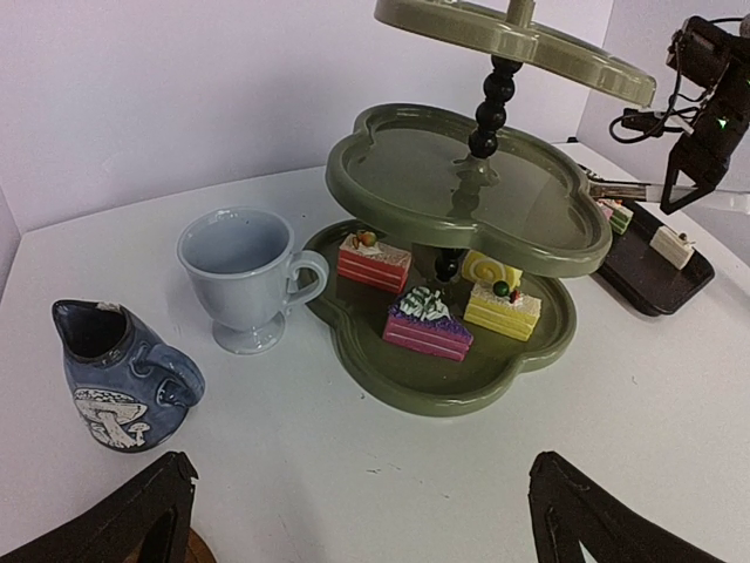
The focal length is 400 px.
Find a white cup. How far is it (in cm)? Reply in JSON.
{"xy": [240, 276], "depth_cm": 25.1}
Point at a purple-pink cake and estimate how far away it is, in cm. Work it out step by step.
Position in the image: (428, 323)
Edge pixels: (389, 309), (471, 335)
Size in the image = √((471 − 389)² + (335 − 309)²) = 86 px
Physical size ≈ 7.2 cm
Depth = focal length × physical size / size in the image = 400 × 7.2 / 86 = 33.5 cm
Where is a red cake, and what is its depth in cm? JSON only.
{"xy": [375, 260], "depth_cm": 36.3}
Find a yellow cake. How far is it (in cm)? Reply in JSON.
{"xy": [502, 307], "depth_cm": 33.7}
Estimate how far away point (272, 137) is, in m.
0.533
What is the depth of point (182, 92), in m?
0.434
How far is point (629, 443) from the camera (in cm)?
26.8
